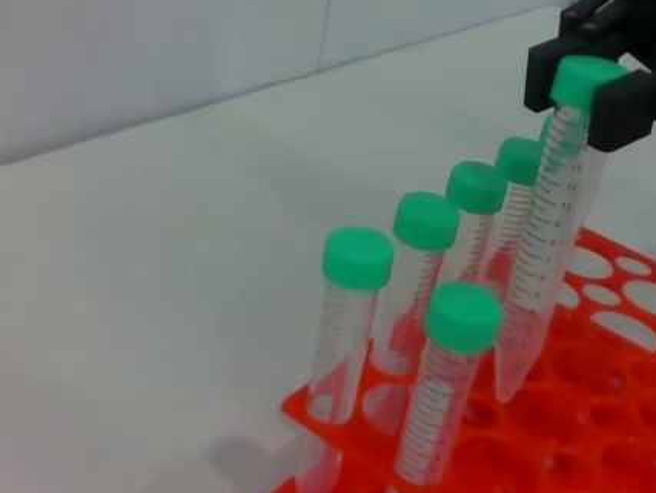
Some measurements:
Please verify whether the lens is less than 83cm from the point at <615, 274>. Yes
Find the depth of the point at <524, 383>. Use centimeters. 34.4cm or so.
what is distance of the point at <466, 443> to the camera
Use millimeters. About 316mm from the camera.
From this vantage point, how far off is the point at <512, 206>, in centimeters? The depth is 36.1cm.
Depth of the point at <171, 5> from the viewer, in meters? I'd say 0.559m.
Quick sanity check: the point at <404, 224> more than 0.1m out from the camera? Yes
